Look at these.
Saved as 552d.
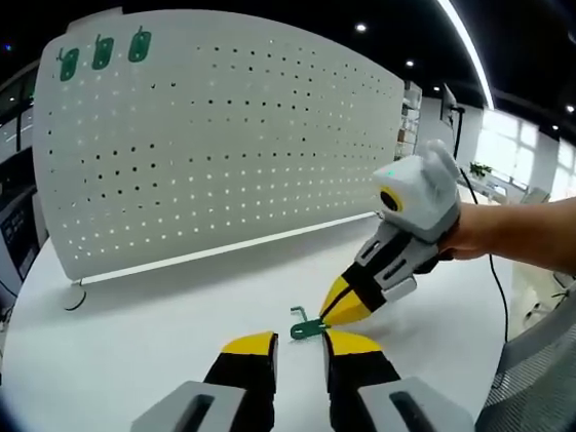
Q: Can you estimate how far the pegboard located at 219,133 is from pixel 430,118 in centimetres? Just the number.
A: 576.6
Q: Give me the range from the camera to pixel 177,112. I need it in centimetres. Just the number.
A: 22.5
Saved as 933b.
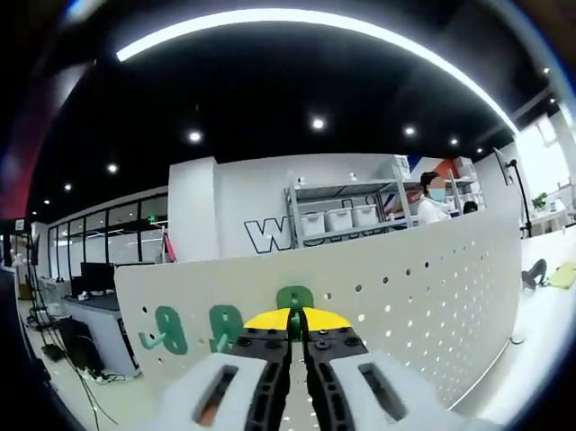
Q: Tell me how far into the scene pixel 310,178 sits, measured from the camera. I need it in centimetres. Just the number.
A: 284.0
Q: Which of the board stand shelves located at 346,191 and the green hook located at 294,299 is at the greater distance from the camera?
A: board stand shelves
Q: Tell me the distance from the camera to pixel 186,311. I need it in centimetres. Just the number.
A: 11.7
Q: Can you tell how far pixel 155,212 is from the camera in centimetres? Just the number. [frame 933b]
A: 286.5
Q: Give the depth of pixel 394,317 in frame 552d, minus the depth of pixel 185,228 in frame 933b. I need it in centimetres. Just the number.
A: -194.3
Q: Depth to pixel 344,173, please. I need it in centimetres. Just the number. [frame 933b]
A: 293.2
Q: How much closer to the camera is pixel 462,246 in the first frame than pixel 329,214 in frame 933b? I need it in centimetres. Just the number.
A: 197.4
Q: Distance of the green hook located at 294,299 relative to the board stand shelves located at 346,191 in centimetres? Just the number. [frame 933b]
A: 253.3
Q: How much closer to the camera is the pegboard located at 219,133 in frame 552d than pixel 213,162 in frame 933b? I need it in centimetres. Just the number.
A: 217.1
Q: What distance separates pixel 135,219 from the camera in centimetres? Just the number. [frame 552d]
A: 24.3
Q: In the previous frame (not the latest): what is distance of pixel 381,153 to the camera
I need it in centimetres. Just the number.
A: 46.7
